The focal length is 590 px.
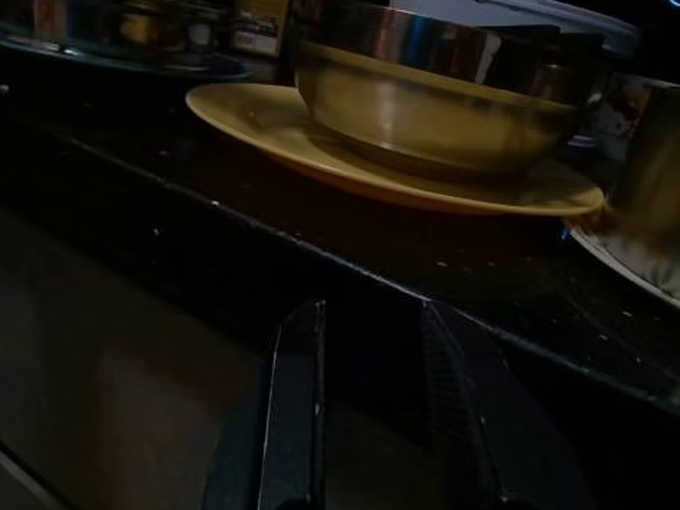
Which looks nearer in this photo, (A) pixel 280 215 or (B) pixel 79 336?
(A) pixel 280 215

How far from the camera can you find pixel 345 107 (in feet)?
0.90

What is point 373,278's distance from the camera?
0.18 metres

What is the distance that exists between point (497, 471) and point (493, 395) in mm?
14

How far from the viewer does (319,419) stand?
0.08 meters

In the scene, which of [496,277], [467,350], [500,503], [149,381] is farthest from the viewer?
[149,381]

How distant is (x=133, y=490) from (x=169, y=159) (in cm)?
18.7

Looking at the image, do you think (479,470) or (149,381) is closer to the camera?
(479,470)

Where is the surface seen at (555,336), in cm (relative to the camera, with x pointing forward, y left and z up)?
(17.3, -6.3, -2.4)

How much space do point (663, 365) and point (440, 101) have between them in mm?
136

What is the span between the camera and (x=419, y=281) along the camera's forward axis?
0.19 m

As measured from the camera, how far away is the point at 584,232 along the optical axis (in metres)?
0.24

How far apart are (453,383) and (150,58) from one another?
1.095ft

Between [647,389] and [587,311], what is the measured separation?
0.04m

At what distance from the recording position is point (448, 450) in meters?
0.08

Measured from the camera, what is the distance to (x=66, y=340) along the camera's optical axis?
12.48 inches

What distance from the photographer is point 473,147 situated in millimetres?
261

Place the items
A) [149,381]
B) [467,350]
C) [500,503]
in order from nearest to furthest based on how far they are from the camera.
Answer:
[500,503] → [467,350] → [149,381]

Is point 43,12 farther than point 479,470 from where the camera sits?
Yes

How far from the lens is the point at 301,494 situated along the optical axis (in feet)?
0.21

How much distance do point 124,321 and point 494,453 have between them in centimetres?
24.9

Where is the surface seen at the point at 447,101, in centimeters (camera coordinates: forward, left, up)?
(25.0, -4.6, 6.7)

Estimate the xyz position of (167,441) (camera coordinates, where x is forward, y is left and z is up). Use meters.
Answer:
(0.289, 0.087, -0.093)
